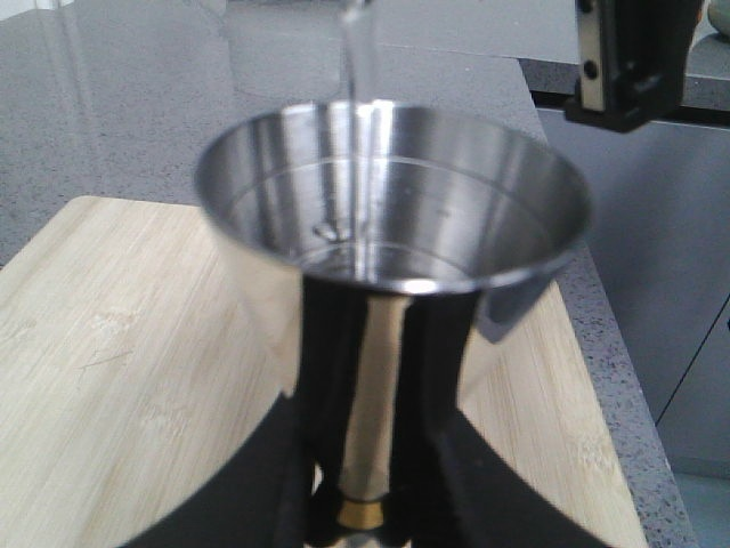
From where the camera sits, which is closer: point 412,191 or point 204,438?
point 412,191

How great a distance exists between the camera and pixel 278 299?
0.236 ft

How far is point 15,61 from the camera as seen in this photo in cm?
56.8

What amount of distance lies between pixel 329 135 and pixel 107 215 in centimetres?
24.9

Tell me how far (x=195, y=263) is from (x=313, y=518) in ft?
0.797

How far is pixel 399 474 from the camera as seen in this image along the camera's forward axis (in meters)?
0.080

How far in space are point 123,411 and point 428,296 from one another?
0.190 m

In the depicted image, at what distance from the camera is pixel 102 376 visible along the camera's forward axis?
0.229m

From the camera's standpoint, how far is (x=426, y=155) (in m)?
0.120

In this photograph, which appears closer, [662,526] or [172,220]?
[662,526]

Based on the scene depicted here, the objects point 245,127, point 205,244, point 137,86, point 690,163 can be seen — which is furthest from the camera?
point 690,163

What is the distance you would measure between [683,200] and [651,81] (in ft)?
2.519

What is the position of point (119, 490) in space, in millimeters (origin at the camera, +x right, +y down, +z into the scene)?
(-82, 80, 190)

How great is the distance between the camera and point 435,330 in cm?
6.6

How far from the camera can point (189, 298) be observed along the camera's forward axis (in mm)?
270

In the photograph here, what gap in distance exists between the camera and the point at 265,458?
7.8 cm

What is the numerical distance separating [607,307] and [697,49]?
2.215ft

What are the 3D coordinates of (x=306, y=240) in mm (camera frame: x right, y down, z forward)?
(-13, -2, 124)

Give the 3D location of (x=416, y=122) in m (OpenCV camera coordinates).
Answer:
(0.011, -0.027, 0.118)

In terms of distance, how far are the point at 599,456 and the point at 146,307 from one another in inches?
7.97

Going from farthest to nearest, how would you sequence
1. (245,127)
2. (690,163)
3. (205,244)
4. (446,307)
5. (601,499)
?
(690,163) > (205,244) > (601,499) > (245,127) > (446,307)

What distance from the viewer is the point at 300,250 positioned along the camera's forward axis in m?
0.123

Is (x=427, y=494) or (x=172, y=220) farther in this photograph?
(x=172, y=220)
